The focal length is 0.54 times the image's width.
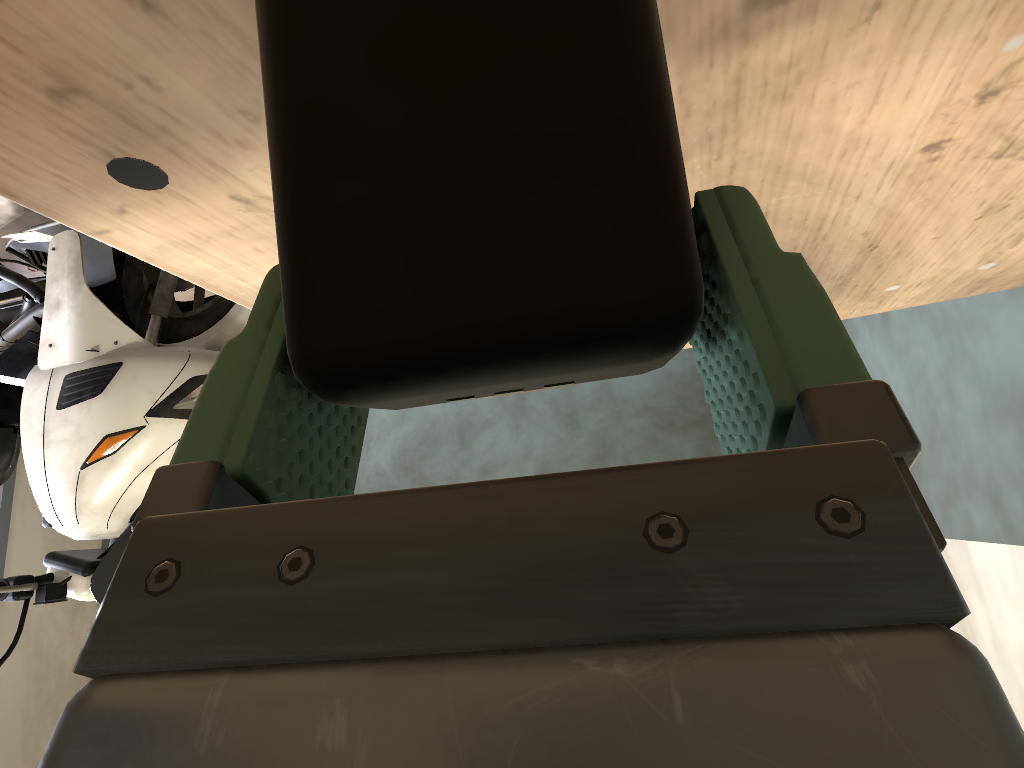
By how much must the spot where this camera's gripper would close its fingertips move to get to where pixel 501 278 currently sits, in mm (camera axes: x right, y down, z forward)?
(-1, 4, -39)

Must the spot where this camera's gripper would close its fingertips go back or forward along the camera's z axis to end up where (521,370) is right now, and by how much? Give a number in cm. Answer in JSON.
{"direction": "back", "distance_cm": 3.5}

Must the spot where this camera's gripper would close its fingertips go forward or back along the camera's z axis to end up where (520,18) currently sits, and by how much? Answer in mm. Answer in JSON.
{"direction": "back", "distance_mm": 36}

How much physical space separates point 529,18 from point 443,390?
63 millimetres

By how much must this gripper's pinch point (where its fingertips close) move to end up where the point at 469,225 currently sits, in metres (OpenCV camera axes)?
(-0.007, -0.005, -0.038)

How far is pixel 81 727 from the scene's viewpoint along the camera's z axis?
0.06 metres

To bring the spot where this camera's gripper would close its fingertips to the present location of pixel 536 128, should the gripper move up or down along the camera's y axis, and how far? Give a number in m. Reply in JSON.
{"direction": "up", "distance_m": 0.020}

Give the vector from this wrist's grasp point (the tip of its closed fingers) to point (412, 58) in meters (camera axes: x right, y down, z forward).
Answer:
(-0.017, -0.034, -0.034)

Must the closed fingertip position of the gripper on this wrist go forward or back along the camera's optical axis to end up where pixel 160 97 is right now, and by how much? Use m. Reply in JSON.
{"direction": "forward", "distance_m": 0.042}

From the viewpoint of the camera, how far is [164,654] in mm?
64

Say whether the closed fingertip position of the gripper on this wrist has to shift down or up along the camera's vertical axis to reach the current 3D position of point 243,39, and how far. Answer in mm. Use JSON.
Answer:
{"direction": "up", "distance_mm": 73}

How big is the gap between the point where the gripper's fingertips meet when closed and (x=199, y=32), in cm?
11.3

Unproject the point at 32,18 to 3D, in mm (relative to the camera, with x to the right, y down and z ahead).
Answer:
(-121, -92, 143)

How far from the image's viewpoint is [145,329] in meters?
1.44

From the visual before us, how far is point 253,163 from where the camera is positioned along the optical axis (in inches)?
8.02

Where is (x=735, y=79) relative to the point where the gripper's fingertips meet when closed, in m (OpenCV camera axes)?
(0.074, -0.080, 0.058)

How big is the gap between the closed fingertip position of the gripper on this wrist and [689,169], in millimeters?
144

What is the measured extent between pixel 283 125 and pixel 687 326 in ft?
0.26

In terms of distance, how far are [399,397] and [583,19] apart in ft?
0.23

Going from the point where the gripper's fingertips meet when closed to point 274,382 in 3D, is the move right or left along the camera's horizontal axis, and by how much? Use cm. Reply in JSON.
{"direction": "left", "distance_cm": 4.2}
